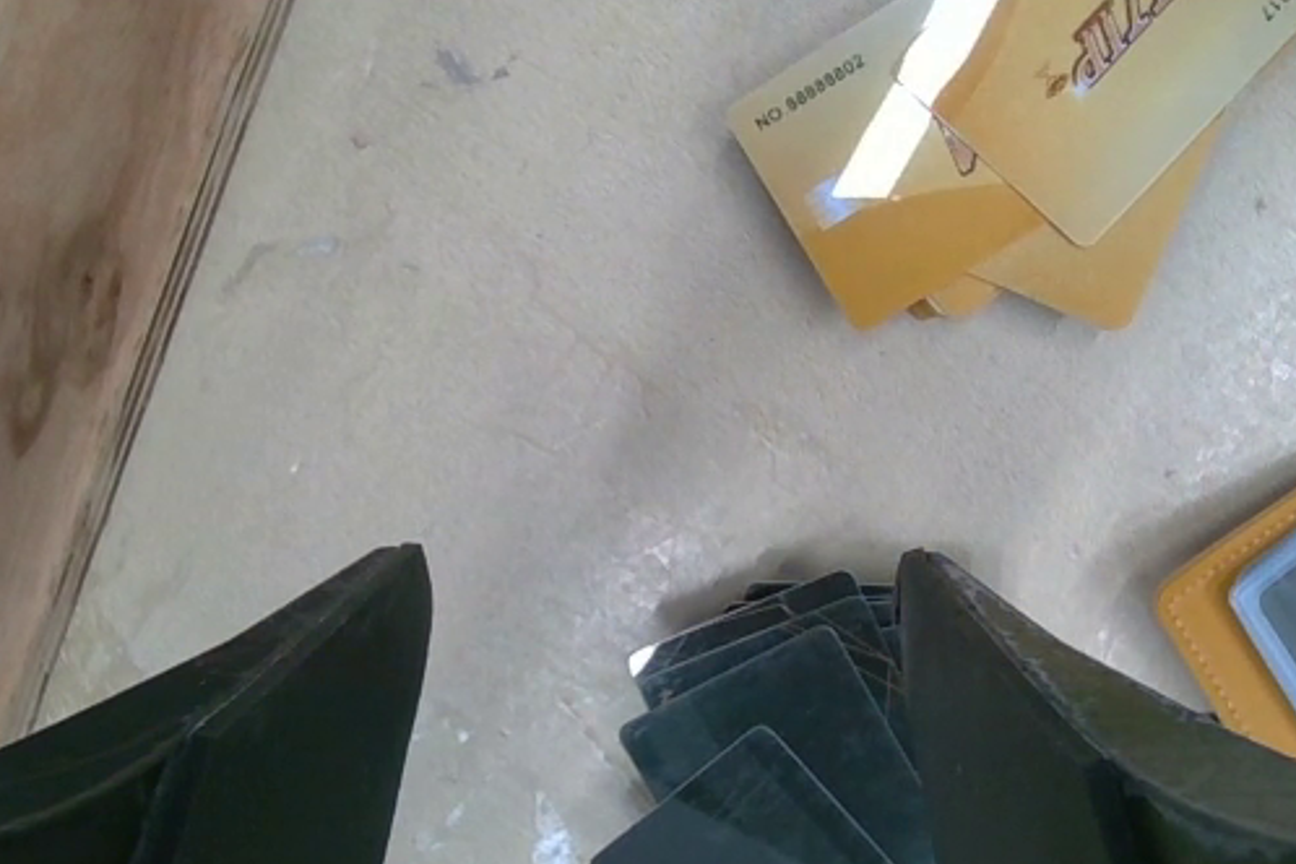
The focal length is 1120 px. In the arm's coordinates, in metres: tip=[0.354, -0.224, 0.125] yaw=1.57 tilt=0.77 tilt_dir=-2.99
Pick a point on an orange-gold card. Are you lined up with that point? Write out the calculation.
Orange-gold card: pixel (1086, 58)
Spot straight below the gripper: (747, 455)
Offset right in the image ≈ 0.069 m
Offset up in the image ≈ 0.084 m
Image right, in the arm's axes = (cos(yaw), sin(yaw)) = (cos(1.57), sin(1.57)) = (0.001, 1.000)
Image up, in the arm's axes = (-sin(yaw), cos(yaw)) = (-1.000, 0.001)
Move = offset right * image right + offset up * image up = 0.069 * (0.001, 1.000) + 0.084 * (-1.000, 0.001) = (-0.084, 0.069) m
Target = tip + move = (0.354, -0.224) + (-0.084, 0.069) = (0.270, -0.155) m
Length of the move = sqrt((-0.084)^2 + 0.069^2) = 0.109 m
Lined up (within 0.02 m)? 0.109 >= 0.02, so no
